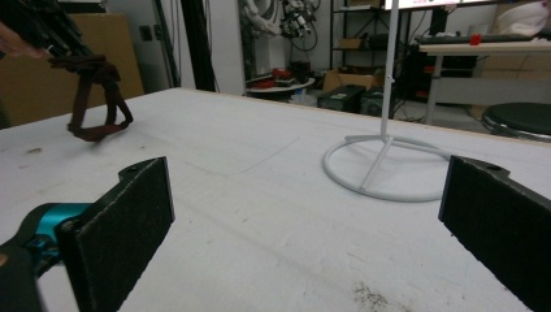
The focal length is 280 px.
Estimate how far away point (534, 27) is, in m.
1.28
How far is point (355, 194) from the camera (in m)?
0.25
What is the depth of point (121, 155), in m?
0.36
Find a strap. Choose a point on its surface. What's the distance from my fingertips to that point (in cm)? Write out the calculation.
Where the fingertips would meet: pixel (298, 171), depth ≈ 11.2 cm
Strap: pixel (98, 73), depth ≈ 35.7 cm
Forward = object depth - fingertip depth = 35.7 - 11.2 = 24.5 cm
Right of the fingertips ≈ -23.5 cm
Down from the fingertips ≈ -11.1 cm
Distance = √(forward² + right² + down²) = √(24.5² + (-23.5)² + (-11.1)²) = 35.7 cm
